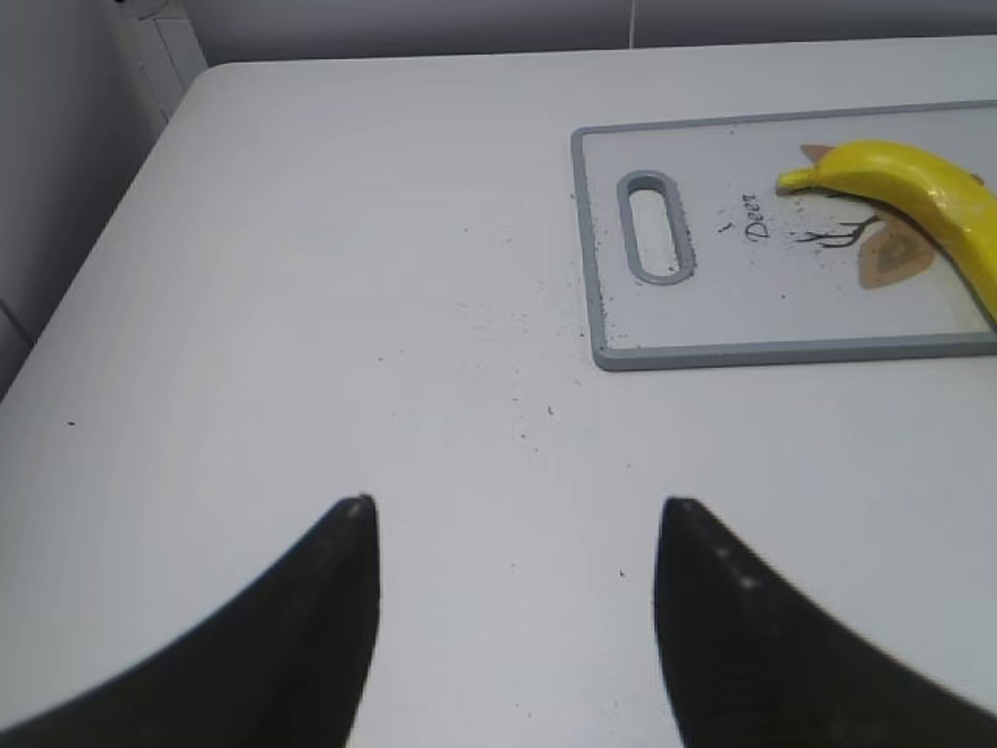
To bring the tool in line with the board at (731, 356), nudge it right.
Along where the gripper points, the separation between its tips and the board at (731, 356) is 30 centimeters.
